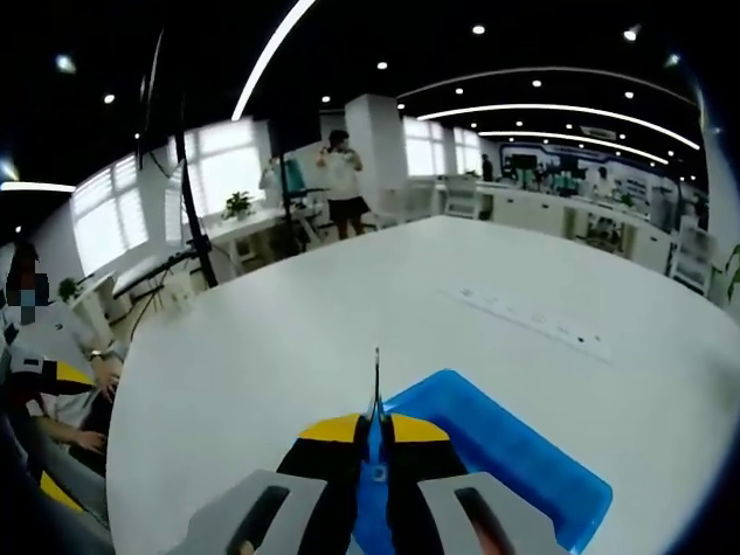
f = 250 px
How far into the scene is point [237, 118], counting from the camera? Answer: It's roughly 315 cm from the lens.
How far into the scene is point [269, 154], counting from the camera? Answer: It's roughly 374 cm from the lens.
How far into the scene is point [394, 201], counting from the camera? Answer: It's roughly 247 cm from the lens.
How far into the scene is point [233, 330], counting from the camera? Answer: It's roughly 35 cm from the lens.
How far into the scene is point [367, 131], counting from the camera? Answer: It's roughly 352 cm from the lens.
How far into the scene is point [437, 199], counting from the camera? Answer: It's roughly 253 cm from the lens.
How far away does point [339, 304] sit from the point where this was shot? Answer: It's 40 cm away.
